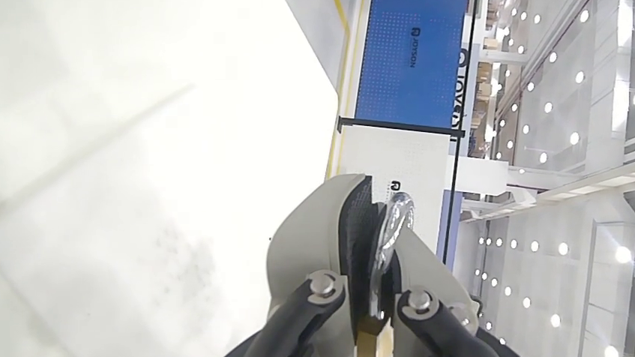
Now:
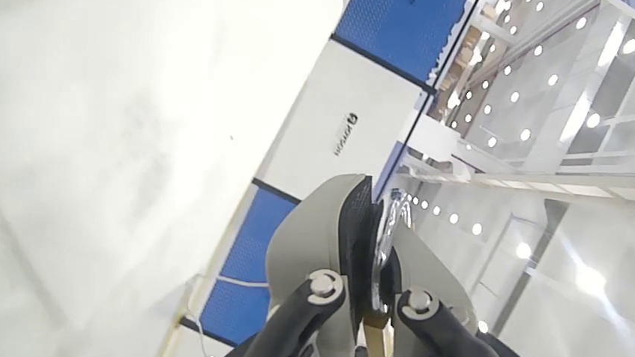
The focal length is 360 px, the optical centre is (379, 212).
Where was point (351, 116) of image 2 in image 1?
[394, 184]
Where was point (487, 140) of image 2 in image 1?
[538, 158]
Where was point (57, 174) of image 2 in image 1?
[112, 311]
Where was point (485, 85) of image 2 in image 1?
[514, 108]
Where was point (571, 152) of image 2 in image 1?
[630, 137]
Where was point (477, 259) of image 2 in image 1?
[577, 280]
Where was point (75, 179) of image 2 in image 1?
[129, 312]
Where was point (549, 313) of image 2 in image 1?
out of view
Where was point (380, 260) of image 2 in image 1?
moved
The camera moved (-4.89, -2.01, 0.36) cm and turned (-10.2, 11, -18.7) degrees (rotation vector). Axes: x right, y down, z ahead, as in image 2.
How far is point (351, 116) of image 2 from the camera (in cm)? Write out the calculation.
In image 1: (394, 184)
Lens distortion: small
Without the rotation = (394, 184) rotated by (10.2, -11, 18.7) degrees = (344, 114)
Disparity in x = 344 - 351 = -7 px, too small to triangulate
Depth ~ 298.9 cm
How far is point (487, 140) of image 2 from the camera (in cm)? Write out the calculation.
In image 1: (538, 158)
Lens distortion: small
Without the rotation = (538, 158) rotated by (10.2, -11, 18.7) degrees = (484, 139)
Disparity in x = 484 - 487 = -3 px, too small to triangulate
Depth ~ 579.2 cm
